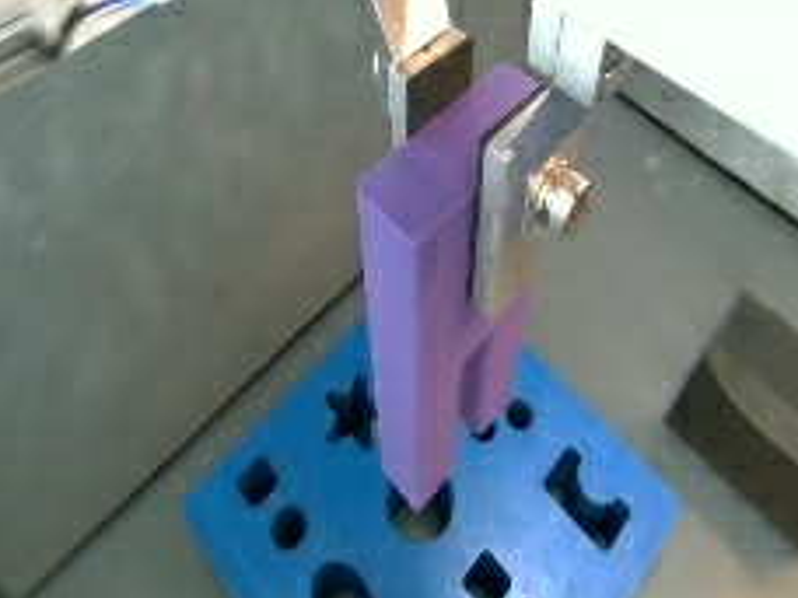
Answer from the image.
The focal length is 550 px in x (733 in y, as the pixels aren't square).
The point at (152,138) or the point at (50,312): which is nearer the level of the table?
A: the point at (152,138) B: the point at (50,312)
B

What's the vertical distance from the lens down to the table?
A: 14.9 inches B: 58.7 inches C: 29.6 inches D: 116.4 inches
A

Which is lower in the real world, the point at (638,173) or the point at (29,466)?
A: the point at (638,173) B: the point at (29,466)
A

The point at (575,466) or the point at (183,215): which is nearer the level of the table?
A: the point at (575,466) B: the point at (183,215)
A

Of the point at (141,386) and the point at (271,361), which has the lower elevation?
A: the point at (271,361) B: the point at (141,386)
A

